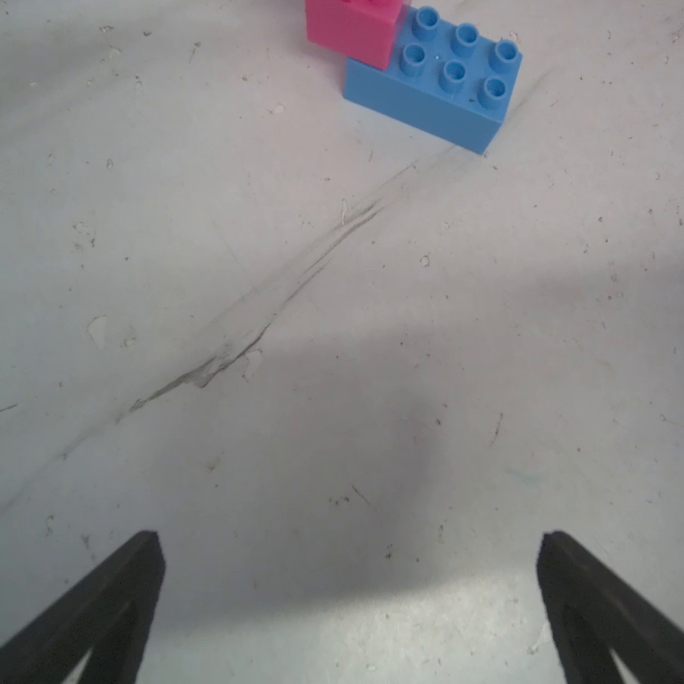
the blue brick seen at [446, 84] left/right of gripper	Right.
tool tip to the pink brick seen at [354, 27]	0.15m.
the blue brick seen at [446, 84] observed depth	0.14m.
